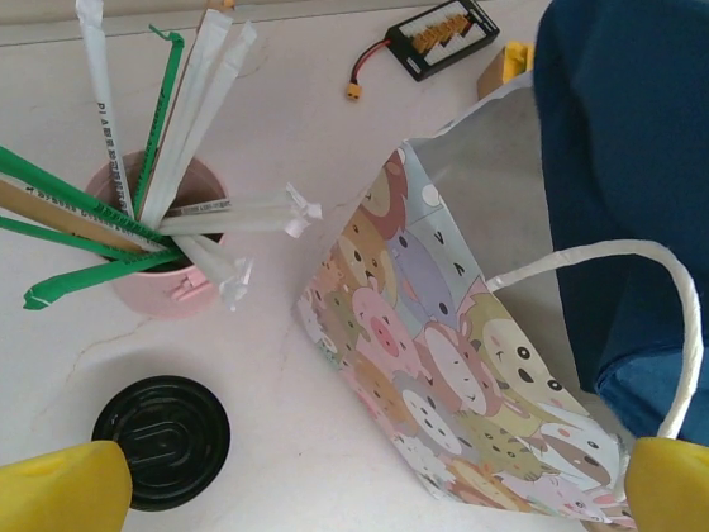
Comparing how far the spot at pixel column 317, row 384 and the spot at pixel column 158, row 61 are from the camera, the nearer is the spot at pixel column 317, row 384.
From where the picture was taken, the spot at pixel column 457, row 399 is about 25.8 cm away.
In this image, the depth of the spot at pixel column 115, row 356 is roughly 39.4 cm.
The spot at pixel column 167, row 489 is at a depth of 33.2 cm.
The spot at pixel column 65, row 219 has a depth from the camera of 27.9 cm.
